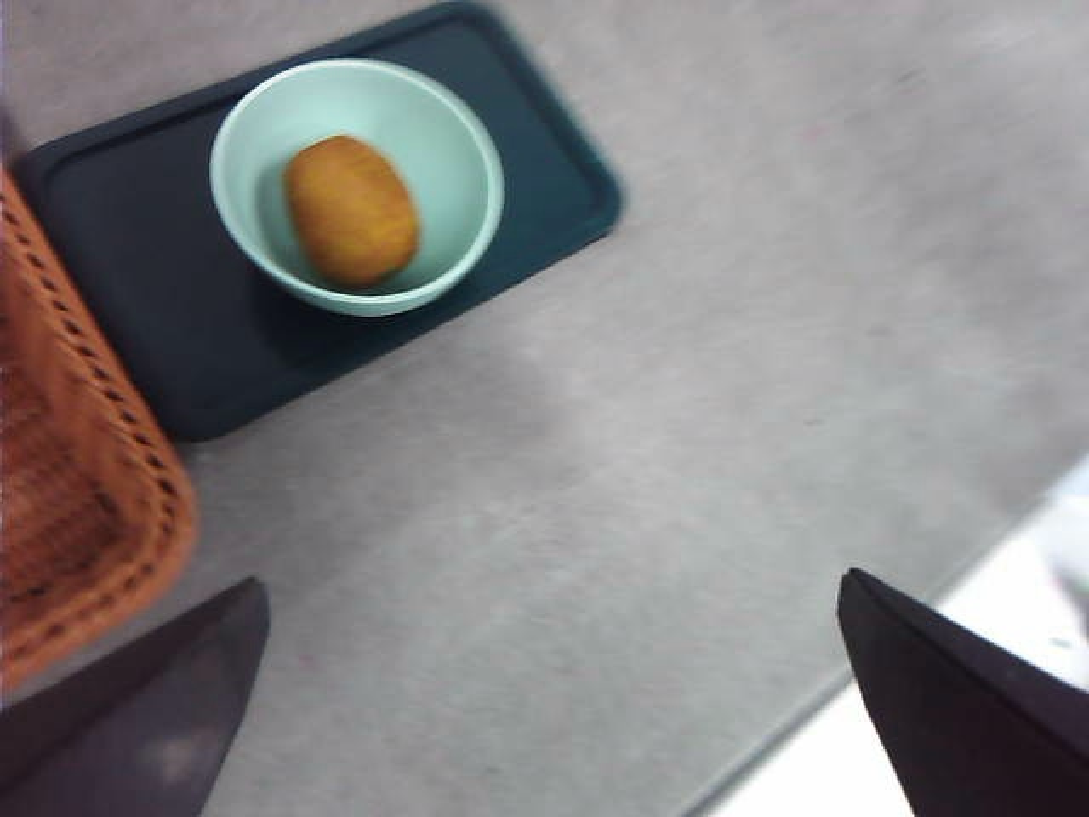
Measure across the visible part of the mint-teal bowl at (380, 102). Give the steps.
True span ~ 12.6 cm
Opposite edges: (260, 83), (459, 282)
Span in pixels = sqrt((459 - 260)**2 + (282 - 83)**2) = 281 px
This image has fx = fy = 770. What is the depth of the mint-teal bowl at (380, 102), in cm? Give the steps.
Depth = focal length * true span / span in pixels = 770 * 12.6 / 281 = 34.5 cm
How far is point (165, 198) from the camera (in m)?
0.38
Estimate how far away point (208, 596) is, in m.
0.33
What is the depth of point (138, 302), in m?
0.36
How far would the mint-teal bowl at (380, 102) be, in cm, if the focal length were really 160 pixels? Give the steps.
Depth = focal length * true span / span in pixels = 160 * 12.6 / 281 = 7.2 cm
